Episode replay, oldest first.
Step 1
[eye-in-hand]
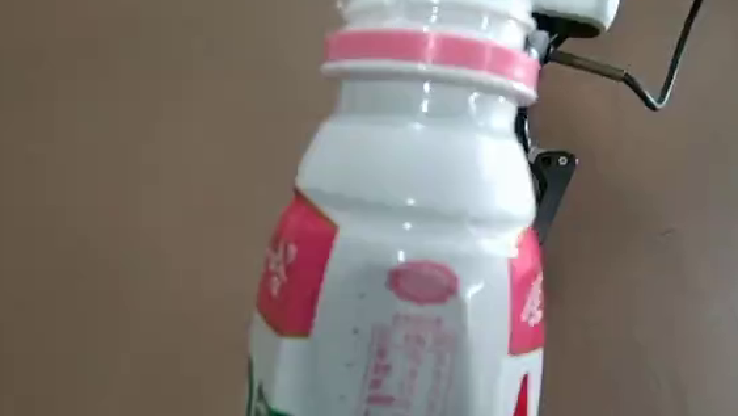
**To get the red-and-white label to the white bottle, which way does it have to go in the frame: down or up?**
down

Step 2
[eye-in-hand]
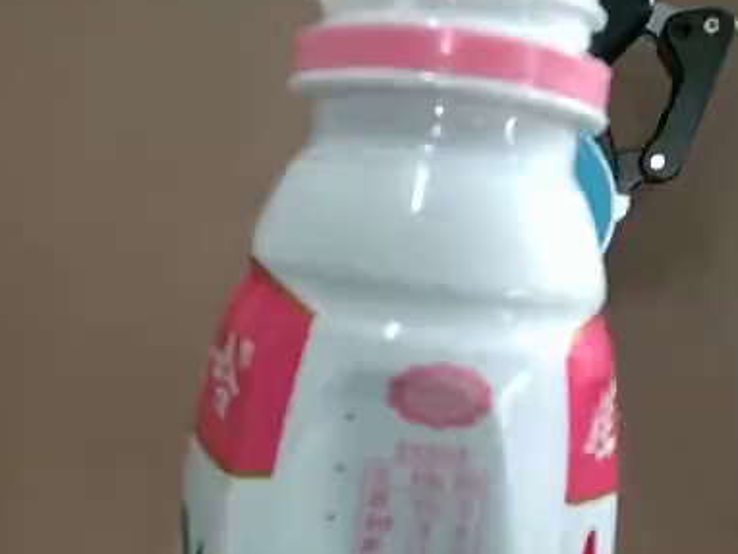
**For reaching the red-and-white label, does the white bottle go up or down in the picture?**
up

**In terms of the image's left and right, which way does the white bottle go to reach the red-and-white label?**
left

